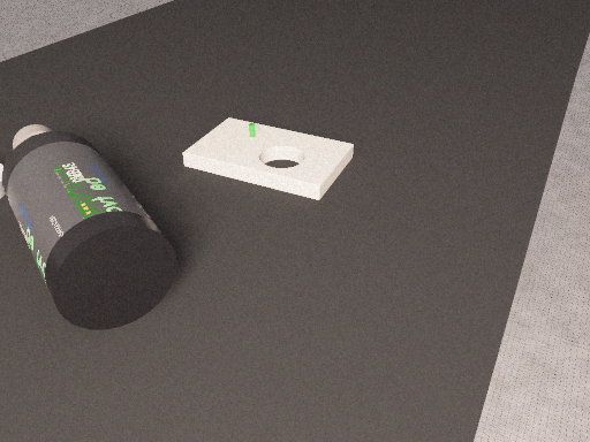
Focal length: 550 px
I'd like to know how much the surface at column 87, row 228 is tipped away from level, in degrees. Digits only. 14
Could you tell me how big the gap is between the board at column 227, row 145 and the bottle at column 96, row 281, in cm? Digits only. 7
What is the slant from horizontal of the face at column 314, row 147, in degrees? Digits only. 0
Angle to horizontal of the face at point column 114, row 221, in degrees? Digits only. 11
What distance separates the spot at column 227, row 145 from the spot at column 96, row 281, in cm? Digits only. 19
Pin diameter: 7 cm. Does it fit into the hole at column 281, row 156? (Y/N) N
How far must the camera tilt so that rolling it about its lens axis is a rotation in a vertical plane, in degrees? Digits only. 35
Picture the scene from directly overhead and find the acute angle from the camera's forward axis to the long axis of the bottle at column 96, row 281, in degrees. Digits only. 34
